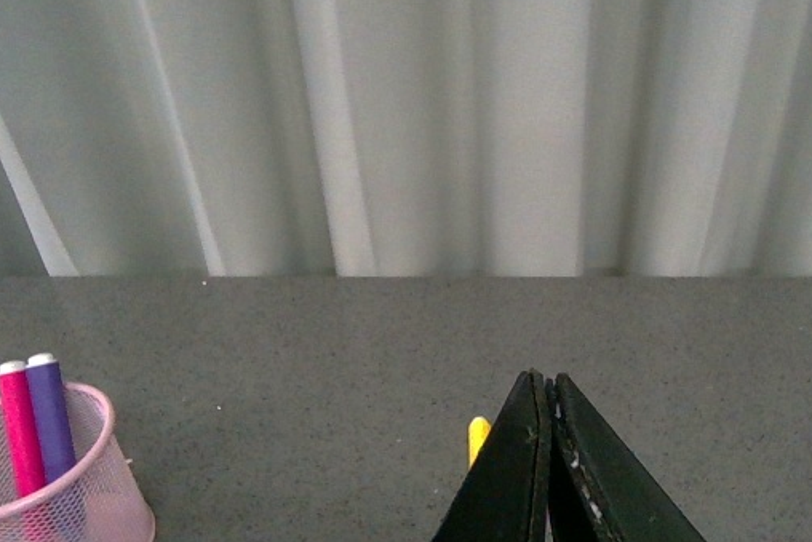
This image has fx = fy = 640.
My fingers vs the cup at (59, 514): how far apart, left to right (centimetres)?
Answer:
Estimate: 21.1 cm to the left.
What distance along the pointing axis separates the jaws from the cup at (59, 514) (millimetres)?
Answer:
Roughly 124 mm ahead of the tips.
